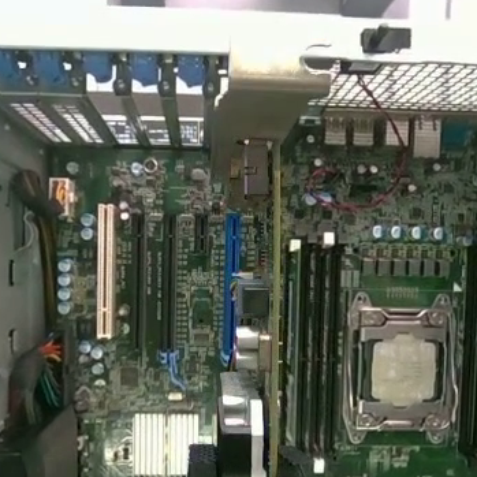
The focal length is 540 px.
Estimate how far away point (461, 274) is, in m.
0.364
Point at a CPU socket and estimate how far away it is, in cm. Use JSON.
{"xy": [401, 379], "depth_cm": 35.9}
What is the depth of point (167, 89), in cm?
24.5
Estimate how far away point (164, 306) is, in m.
0.356
